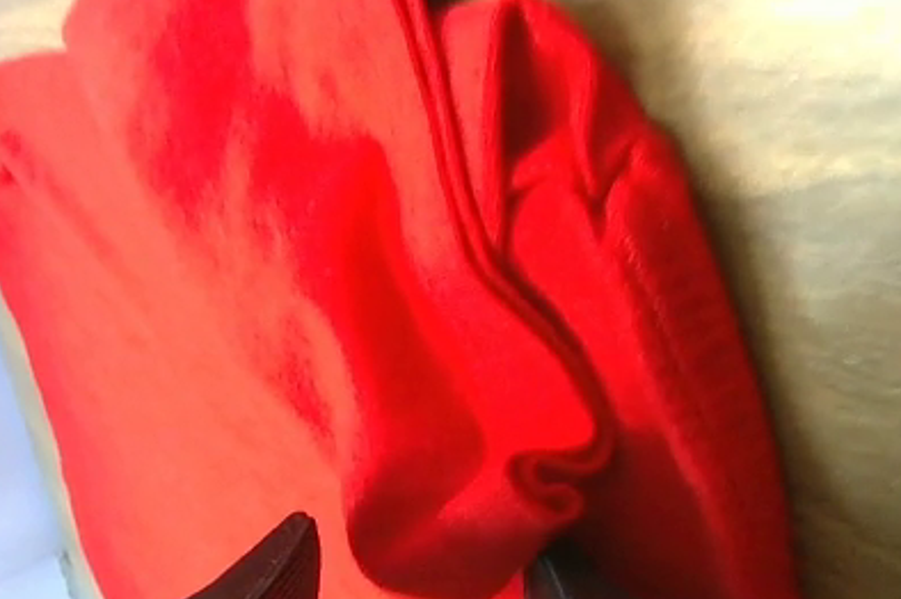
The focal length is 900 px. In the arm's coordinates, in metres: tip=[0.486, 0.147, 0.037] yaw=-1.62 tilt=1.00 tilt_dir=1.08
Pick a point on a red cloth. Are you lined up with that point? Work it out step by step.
Red cloth: pixel (346, 254)
Spot straight below the gripper: (415, 532)
Gap right in the picture ≈ -0.021 m
Gap up in the picture ≈ 0.042 m
Picture right, in the arm's axes = (cos(yaw), sin(yaw)) = (cos(-1.62), sin(-1.62)) = (-0.049, -0.999)
Picture up, in the arm's axes = (-sin(yaw), cos(yaw)) = (0.999, -0.049)
Move = gap right · picture right + gap up · picture up = -0.021 · (-0.049, -0.999) + 0.042 · (0.999, -0.049) = (0.043, 0.019) m
Goal = tip + move = (0.486, 0.147) + (0.043, 0.019) = (0.529, 0.166) m
Length of the move = √(0.043² + 0.019²) = 0.047 m
Lined up (within 0.02 m)? 0.047 ≥ 0.02, so no
